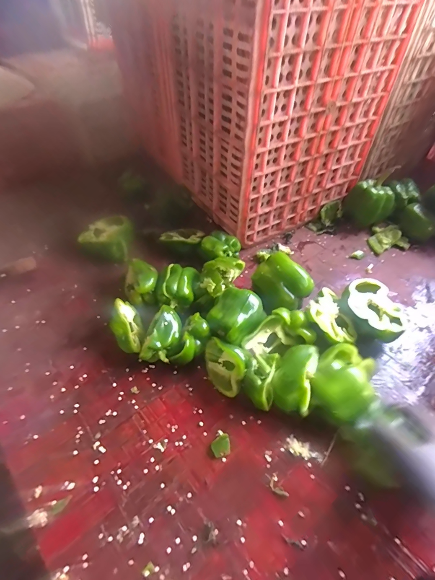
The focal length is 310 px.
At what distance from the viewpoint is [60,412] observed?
431mm

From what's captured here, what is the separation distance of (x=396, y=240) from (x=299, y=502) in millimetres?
578

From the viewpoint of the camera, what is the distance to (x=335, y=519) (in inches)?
13.87

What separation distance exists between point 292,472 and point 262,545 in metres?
0.083

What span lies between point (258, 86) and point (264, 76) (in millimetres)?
14

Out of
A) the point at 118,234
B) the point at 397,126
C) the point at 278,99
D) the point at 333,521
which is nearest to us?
the point at 333,521

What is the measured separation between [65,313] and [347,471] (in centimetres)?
51.5

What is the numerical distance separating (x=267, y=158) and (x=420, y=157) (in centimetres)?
72.1

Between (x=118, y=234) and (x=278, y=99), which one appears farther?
(x=118, y=234)

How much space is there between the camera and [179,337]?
1.512ft

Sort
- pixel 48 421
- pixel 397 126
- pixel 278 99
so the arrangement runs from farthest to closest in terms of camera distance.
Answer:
1. pixel 397 126
2. pixel 278 99
3. pixel 48 421

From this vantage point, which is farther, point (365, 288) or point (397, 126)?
point (397, 126)

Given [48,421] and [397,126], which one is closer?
[48,421]

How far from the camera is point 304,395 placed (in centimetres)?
39.1

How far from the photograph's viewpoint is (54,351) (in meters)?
0.502

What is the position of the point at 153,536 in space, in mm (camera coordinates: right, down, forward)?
(-71, 272, 338)

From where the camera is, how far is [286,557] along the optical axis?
12.96 inches

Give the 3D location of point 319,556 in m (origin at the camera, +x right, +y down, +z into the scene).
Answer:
(0.110, 0.288, 0.330)

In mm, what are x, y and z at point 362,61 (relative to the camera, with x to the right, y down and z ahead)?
(254, -402, 538)

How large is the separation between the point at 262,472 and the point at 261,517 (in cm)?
4.5

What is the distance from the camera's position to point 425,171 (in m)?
1.036

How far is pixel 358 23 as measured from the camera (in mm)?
479

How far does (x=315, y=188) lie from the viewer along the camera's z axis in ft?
2.295
